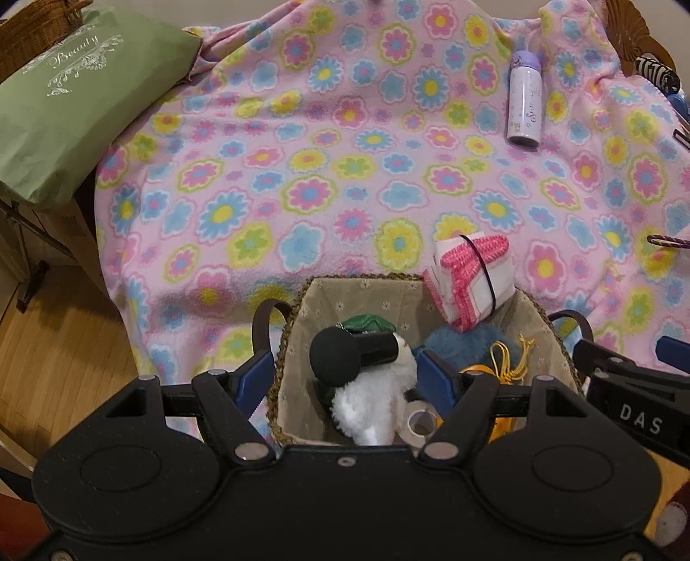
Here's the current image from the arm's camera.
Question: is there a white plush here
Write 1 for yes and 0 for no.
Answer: 1

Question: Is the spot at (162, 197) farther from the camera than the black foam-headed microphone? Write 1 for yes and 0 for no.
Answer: 1

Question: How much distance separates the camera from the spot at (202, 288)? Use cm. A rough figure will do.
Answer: 32 centimetres

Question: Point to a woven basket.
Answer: (298, 319)

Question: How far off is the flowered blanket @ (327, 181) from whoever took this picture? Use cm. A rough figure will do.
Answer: 40 centimetres

